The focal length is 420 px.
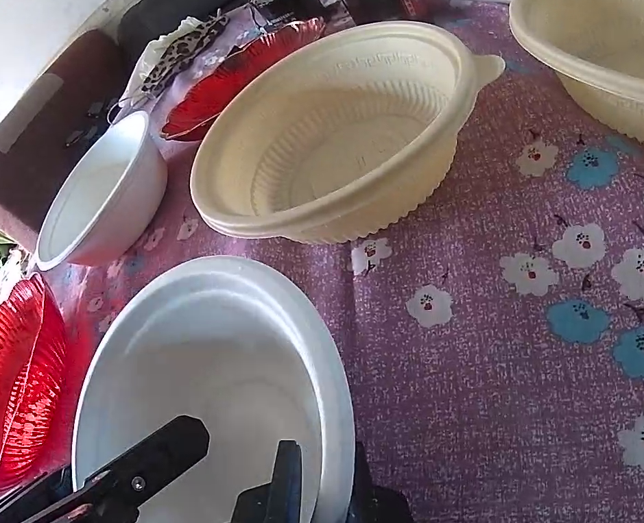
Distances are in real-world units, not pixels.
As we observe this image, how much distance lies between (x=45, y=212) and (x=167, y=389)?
1.388 meters

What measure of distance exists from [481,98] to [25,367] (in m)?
0.422

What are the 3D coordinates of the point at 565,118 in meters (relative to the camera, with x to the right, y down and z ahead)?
(0.115, -0.075, 0.171)

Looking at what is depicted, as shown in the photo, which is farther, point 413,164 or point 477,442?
point 413,164

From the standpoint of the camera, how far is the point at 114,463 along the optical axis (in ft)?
0.364

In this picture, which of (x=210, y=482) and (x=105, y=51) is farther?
(x=105, y=51)

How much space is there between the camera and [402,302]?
0.535 feet

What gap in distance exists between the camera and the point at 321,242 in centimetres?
19.6

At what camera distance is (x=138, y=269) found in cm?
28.6

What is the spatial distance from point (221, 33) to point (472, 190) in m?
0.540

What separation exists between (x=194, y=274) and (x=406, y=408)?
8.6 cm

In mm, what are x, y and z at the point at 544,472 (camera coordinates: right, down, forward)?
(69, 61, 103)

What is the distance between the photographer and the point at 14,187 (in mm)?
1107

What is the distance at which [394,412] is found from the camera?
0.456 ft

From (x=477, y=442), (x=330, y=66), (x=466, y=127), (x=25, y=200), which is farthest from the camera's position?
(x=25, y=200)

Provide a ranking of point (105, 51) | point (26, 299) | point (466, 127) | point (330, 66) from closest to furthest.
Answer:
point (466, 127), point (330, 66), point (26, 299), point (105, 51)

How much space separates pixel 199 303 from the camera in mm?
144

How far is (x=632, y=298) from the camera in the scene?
0.117 m

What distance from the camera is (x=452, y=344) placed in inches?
5.64

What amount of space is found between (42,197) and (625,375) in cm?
154.0

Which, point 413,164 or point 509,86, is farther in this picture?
point 509,86

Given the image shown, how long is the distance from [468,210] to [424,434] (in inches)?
3.74

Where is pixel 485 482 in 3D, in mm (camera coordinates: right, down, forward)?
(52, 66, 110)
